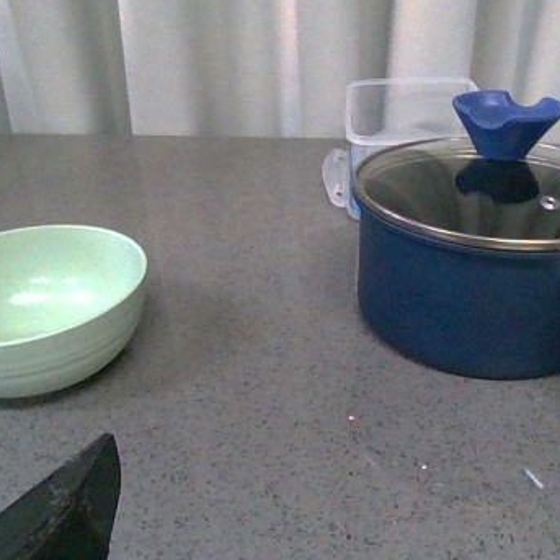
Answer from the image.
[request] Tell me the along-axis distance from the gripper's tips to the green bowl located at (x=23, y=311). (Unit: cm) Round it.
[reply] 28cm
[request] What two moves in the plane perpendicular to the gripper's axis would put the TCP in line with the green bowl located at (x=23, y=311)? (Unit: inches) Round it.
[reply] left by 8in and down by 5in
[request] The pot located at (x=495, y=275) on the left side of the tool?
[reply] no
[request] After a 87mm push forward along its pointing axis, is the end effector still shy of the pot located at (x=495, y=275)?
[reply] yes
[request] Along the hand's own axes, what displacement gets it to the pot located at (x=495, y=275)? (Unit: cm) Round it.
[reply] right by 8cm, down by 8cm and forward by 22cm
